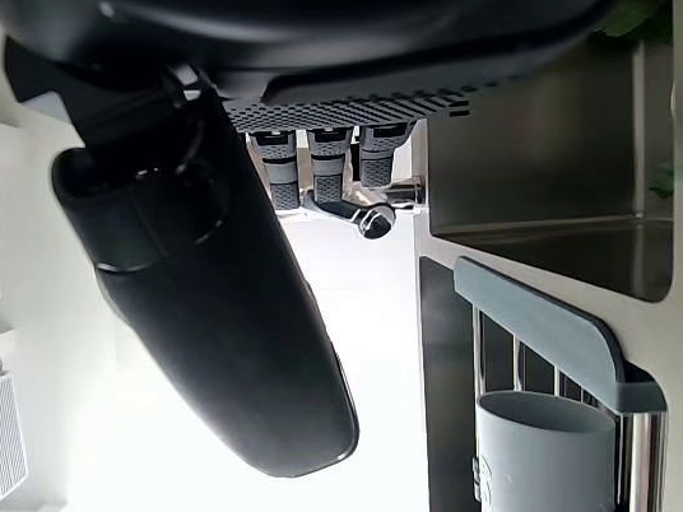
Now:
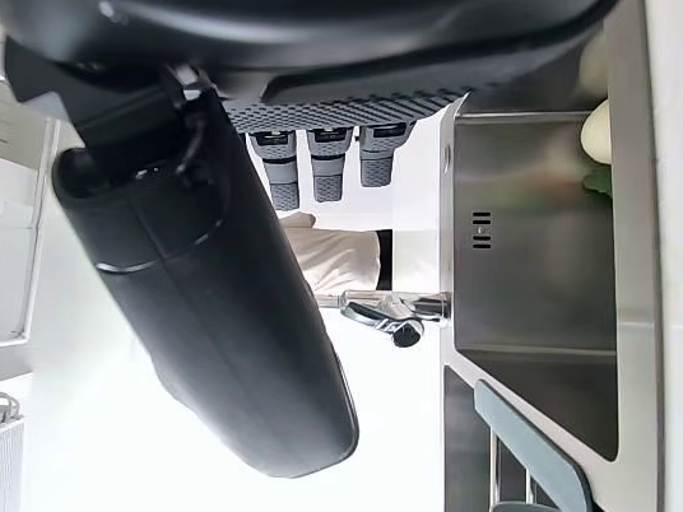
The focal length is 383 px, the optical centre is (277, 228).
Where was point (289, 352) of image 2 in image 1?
on the gripper
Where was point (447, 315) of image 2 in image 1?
[422, 200]
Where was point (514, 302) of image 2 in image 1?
[497, 174]
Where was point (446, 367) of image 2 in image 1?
[422, 259]
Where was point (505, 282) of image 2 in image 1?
[486, 152]
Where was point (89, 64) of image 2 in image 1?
on the gripper
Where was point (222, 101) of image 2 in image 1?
on the gripper
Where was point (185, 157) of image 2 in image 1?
on the gripper
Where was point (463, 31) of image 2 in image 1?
on the gripper
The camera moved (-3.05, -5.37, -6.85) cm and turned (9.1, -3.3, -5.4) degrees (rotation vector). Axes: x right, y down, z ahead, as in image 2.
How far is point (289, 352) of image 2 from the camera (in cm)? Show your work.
In image 1: it moves with the camera, so can't triangulate
Depth ≈ 6.8 cm
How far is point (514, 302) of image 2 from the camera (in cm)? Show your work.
In image 1: (497, 174)
Lens distortion: small
With the camera's turn undone = (497, 174) rotated by (-9.1, 3.3, 5.4) degrees = (527, 257)
Parallax in y = 257 − 302 = -45 px
Pixels from centre = 257 − 228 = 29 px
Depth = (focal length × move down − pixels from centre × move ahead) ÷ parallax = (383 × (-5.37) − 29 × (-6.85)) ÷ (-45) = (-2056.71 − (-198.65)) ÷ (-45) = -1858.06 ÷ (-45) = 41.3 cm
